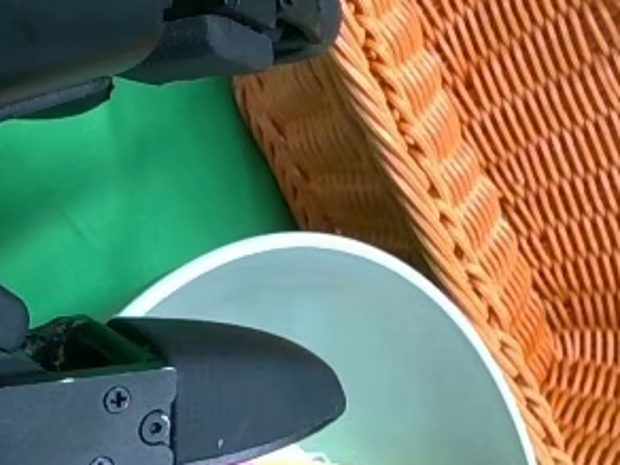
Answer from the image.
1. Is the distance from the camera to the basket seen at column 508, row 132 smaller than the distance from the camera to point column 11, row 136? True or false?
False
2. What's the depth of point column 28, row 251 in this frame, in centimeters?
About 24.9 centimeters
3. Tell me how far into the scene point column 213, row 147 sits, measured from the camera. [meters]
About 0.312 meters
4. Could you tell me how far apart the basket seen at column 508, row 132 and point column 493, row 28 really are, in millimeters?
About 50 millimeters
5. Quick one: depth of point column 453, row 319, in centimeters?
About 25.3 centimeters
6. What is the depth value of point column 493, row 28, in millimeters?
About 399 millimeters
